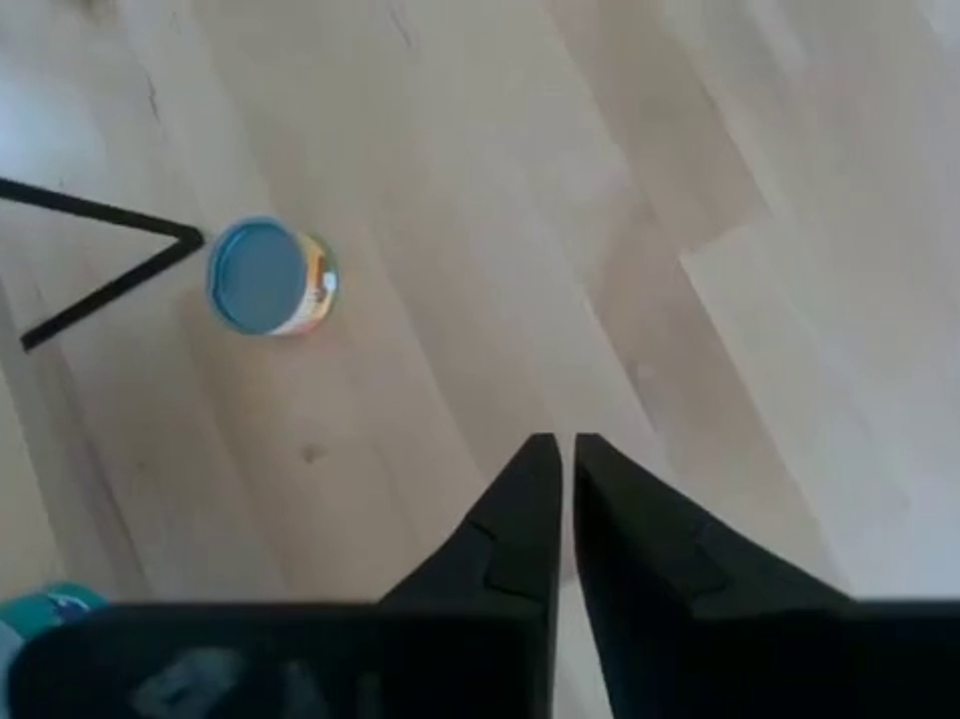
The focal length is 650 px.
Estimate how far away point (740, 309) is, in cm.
31.3
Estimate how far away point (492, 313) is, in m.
0.349
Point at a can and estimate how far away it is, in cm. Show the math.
Position in the image: (271, 269)
Edges: (207, 277), (337, 277)
Span in the image = 337 − 207 = 130 px
True span ≈ 7.1 cm
Depth = focal length × true span / span in the image = 650 × 7.1 / 130 = 35.5 cm
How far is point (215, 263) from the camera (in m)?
0.358
